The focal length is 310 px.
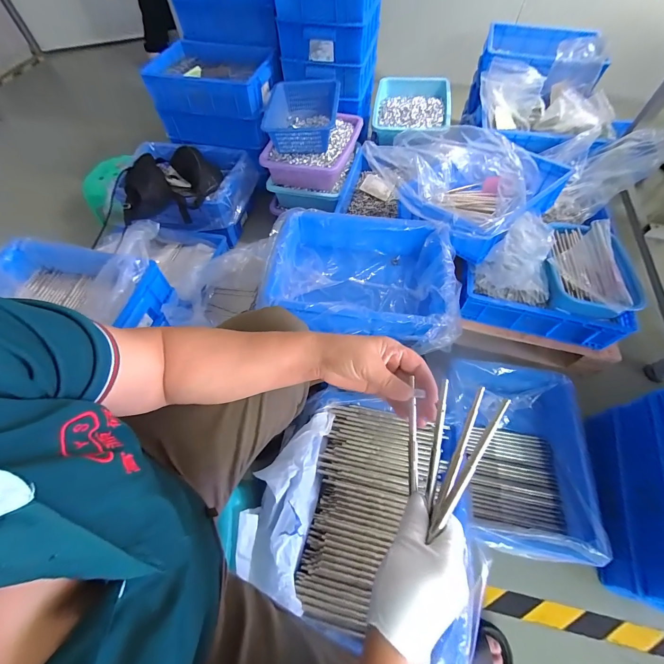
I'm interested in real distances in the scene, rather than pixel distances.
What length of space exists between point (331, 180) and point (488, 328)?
2.356 ft

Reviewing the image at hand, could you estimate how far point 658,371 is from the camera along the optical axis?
3.008 feet

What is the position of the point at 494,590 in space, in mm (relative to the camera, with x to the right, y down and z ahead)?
(362, 576, 685)

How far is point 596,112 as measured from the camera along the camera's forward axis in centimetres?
95.9

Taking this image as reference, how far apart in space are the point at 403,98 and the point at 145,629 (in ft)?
5.25

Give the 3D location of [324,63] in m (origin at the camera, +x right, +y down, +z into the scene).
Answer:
(-0.026, -0.943, 1.077)

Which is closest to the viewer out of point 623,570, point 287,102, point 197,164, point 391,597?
point 391,597

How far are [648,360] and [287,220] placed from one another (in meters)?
1.17

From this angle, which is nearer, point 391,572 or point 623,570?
point 391,572

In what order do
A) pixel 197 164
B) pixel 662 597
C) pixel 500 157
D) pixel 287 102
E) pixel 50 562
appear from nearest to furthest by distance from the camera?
pixel 50 562 → pixel 662 597 → pixel 500 157 → pixel 197 164 → pixel 287 102

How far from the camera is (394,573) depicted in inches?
10.10

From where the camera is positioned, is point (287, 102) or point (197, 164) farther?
point (287, 102)

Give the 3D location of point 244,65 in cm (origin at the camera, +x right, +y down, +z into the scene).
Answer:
(-34.2, -104.2, 119.8)

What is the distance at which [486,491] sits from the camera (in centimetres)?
75.3

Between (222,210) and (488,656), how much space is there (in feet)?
4.41

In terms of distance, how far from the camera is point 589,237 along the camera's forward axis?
82.8 cm

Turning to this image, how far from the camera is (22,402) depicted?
0.18 metres

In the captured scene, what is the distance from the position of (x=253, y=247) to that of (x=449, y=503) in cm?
89.3

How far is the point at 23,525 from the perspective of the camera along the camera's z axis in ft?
0.47

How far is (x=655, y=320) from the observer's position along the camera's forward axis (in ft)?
3.09

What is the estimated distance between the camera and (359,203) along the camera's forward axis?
1.14 metres

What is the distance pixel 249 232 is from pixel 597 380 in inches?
59.88
